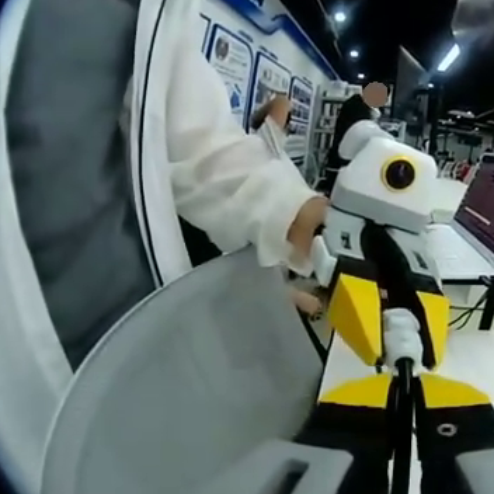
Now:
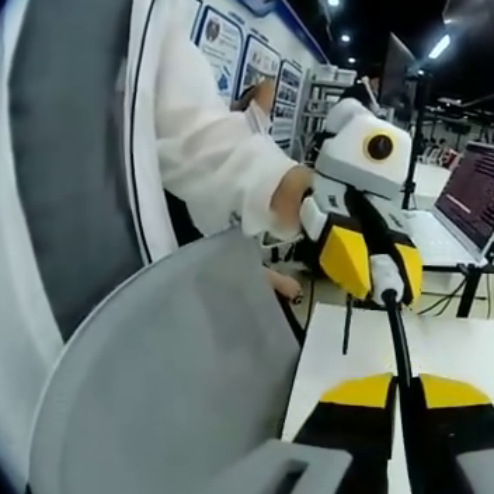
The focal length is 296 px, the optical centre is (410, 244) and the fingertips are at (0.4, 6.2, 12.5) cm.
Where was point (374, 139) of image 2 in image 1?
[392, 165]
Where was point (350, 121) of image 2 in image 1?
[366, 146]
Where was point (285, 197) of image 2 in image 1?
[301, 230]
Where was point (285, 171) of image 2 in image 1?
[301, 204]
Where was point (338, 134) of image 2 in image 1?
[354, 160]
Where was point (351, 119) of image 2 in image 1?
[367, 144]
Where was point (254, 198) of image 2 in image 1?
[270, 230]
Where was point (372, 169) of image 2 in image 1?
[392, 199]
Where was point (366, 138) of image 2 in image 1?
[384, 164]
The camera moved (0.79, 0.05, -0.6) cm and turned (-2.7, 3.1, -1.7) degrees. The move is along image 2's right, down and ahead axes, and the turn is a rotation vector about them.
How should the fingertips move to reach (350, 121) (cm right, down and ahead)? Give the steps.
Match in image 1: (366, 146)
Lens distortion: too large to triangulate
Estimated depth ≈ 23.4 cm
Right of the camera ≈ -5.2 cm
Down from the camera ≈ -10.5 cm
From the fingertips = (right, down, depth) - fingertips = (-5.2, -10.5, 23.4) - (0.4, 6.2, 12.5) = (-5.6, -16.7, 10.9) cm
If I closed now, would that point be between the fingertips? no
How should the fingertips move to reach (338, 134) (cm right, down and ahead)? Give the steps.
Match in image 1: (354, 160)
Lens distortion: small
Corrected for the turn = (354, 160) rotated by (2.7, -3.1, 1.7) degrees = (339, 142)
Parallax in y = 142 - 134 = 8 px, too small to triangulate
Estimated depth ≈ 23.5 cm
Right of the camera ≈ -6.1 cm
Down from the camera ≈ -9.4 cm
From the fingertips = (right, down, depth) - fingertips = (-6.1, -9.4, 23.5) - (0.4, 6.2, 12.5) = (-6.5, -15.6, 11.0) cm
If I closed now, would that point be between the fingertips? no
